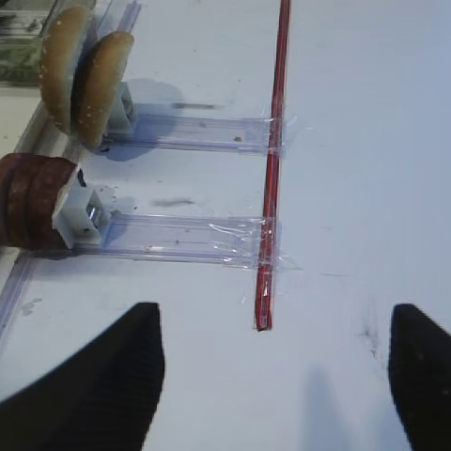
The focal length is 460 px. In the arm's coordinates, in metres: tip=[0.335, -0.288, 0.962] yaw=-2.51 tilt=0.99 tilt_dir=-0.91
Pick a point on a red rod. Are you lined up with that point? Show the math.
Red rod: pixel (274, 160)
Going straight down, the gripper lands at: (287, 445)
Offset right in the image ≈ -0.008 m
Offset up in the image ≈ 0.215 m
Image right, in the arm's axes = (cos(yaw), sin(yaw)) = (cos(-2.51), sin(-2.51)) = (-0.807, -0.590)
Image up, in the arm's axes = (-sin(yaw), cos(yaw)) = (0.590, -0.807)
Move = offset right * image right + offset up * image up = -0.008 * (-0.807, -0.590) + 0.215 * (0.590, -0.807) = (0.133, -0.169) m
New position = tip + move = (0.335, -0.288) + (0.133, -0.169) = (0.468, -0.457) m
Length of the move = sqrt(0.133^2 + (-0.169)^2) = 0.215 m
Lined up (within 0.02 m)? 0.215 >= 0.02, so no
